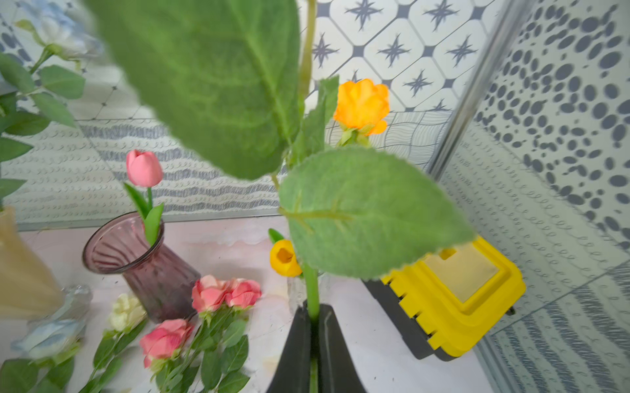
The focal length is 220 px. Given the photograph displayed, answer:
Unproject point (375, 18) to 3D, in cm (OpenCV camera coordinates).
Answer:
(10.8, -27.7, 37.7)

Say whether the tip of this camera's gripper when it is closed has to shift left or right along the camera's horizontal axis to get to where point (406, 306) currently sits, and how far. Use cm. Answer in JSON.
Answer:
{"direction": "right", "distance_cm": 14.2}

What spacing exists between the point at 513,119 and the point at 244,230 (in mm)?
619

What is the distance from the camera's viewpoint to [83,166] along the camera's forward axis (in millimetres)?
502

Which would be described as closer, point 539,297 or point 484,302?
point 484,302

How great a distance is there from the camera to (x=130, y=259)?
0.345 metres

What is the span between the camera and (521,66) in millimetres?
385

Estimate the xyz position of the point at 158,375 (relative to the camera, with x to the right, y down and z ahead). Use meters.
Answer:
(-0.261, 0.291, 0.374)

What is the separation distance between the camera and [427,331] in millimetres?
310

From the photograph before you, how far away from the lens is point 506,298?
0.309m

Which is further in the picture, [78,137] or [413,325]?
[78,137]

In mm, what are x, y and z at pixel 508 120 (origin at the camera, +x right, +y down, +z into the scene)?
(367, -125, 410)

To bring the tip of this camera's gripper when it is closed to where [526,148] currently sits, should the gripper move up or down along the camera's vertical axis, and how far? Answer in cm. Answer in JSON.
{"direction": "up", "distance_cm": 12.0}

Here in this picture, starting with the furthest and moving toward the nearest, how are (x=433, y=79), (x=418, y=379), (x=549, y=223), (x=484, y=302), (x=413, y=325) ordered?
(x=433, y=79)
(x=418, y=379)
(x=549, y=223)
(x=413, y=325)
(x=484, y=302)

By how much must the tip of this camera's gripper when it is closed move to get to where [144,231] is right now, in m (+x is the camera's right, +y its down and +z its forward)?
(-0.249, 0.004, 0.231)

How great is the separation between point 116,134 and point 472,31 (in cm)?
72.6

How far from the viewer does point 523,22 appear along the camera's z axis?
1.233 feet

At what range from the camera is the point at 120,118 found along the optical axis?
44.0cm

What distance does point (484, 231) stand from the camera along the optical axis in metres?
0.474

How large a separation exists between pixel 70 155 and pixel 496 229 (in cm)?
91.5

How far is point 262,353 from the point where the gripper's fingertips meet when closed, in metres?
0.393

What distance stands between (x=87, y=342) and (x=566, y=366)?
2.652 ft

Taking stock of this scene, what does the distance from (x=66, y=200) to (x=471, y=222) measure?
99.9 cm

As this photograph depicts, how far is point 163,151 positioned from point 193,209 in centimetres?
18.2

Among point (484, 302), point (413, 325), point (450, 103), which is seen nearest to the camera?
point (484, 302)

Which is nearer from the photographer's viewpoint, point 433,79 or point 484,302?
point 484,302

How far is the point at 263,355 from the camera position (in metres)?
0.402
